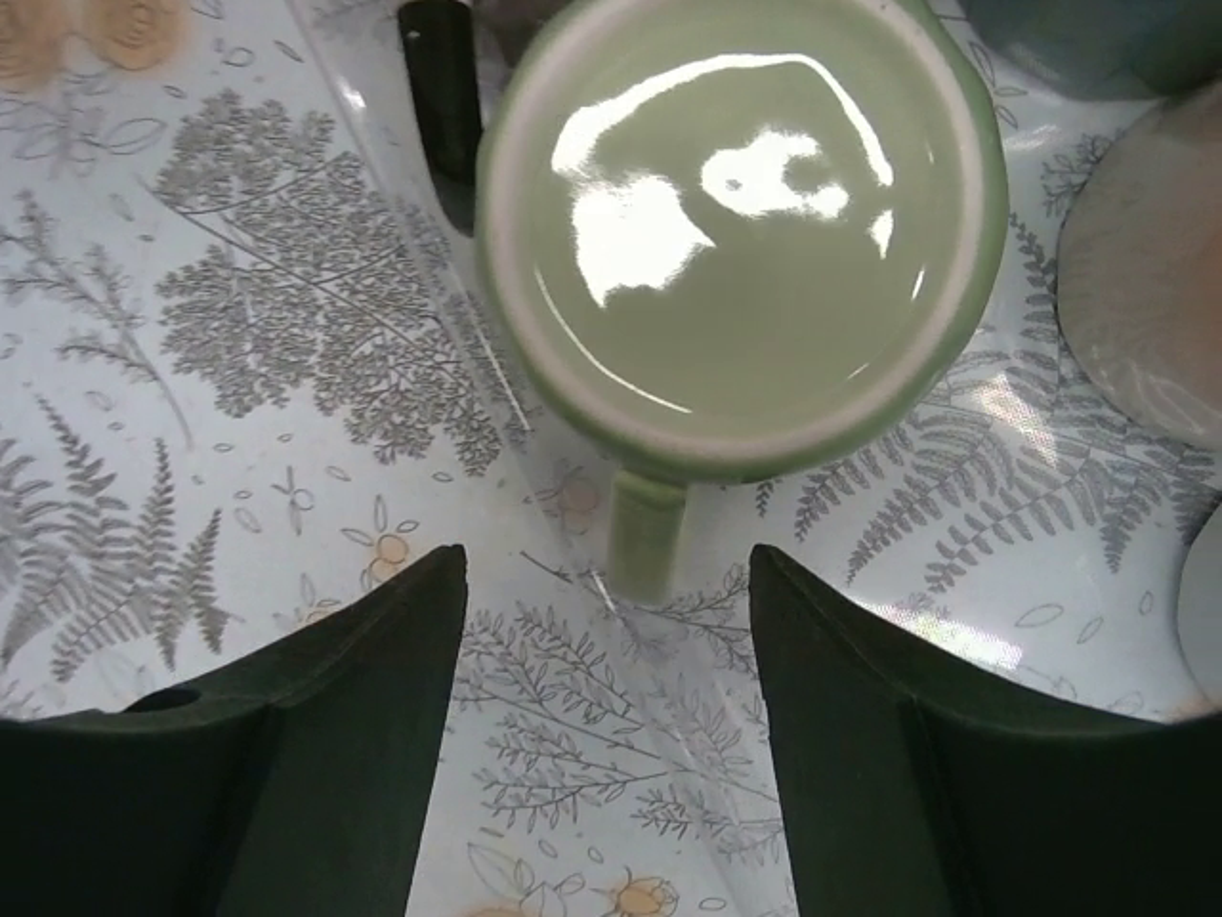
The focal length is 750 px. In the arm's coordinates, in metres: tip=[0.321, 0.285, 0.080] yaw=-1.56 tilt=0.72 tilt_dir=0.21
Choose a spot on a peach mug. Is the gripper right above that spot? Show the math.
Peach mug: pixel (1144, 289)
Where the gripper would land: (604, 563)
Offset right in the picture ≈ 0.104 m
Offset up in the picture ≈ 0.054 m
Picture right, in the arm's axes = (cos(yaw), sin(yaw)) = (cos(-1.56), sin(-1.56)) = (0.011, -1.000)
Picture up, in the arm's axes = (-sin(yaw), cos(yaw)) = (1.000, 0.011)
Move = offset right * picture right + offset up * picture up = 0.104 * (0.011, -1.000) + 0.054 * (1.000, 0.011) = (0.055, -0.103) m
Goal = tip + move = (0.321, 0.285) + (0.055, -0.103) = (0.376, 0.182) m
Length of the move = sqrt(0.055^2 + (-0.103)^2) = 0.117 m
Lined up (within 0.02 m)? 0.117 >= 0.02, so no
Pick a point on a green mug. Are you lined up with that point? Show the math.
Green mug: pixel (736, 230)
Where the gripper would land: (604, 563)
Offset right in the picture ≈ 0.025 m
Offset up in the picture ≈ 0.060 m
Picture right, in the arm's axes = (cos(yaw), sin(yaw)) = (cos(-1.56), sin(-1.56)) = (0.011, -1.000)
Picture up, in the arm's axes = (-sin(yaw), cos(yaw)) = (1.000, 0.011)
Move = offset right * picture right + offset up * picture up = 0.025 * (0.011, -1.000) + 0.060 * (1.000, 0.011) = (0.060, -0.024) m
Goal = tip + move = (0.321, 0.285) + (0.060, -0.024) = (0.381, 0.261) m
Length of the move = sqrt(0.060^2 + (-0.024)^2) = 0.065 m
Lined up (within 0.02 m)? 0.065 >= 0.02, so no
